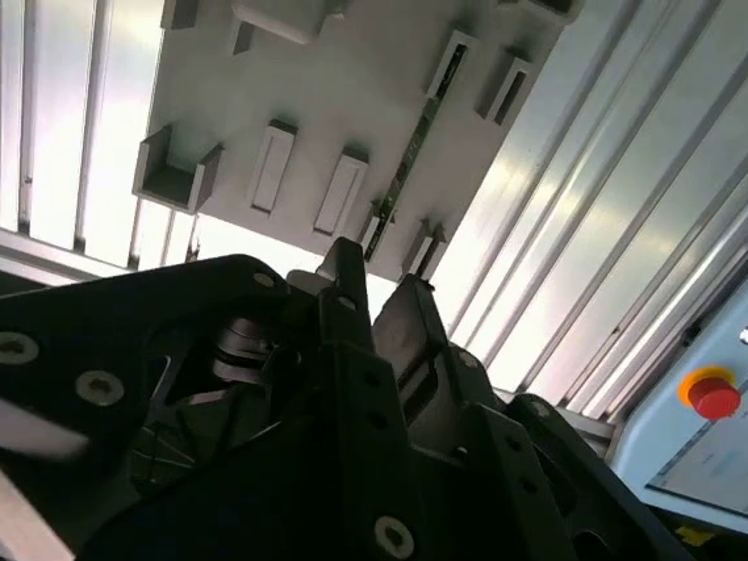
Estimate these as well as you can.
Query: The red button — how wide is it in reality? Measure in cm. Digits only.
Result: 3.0
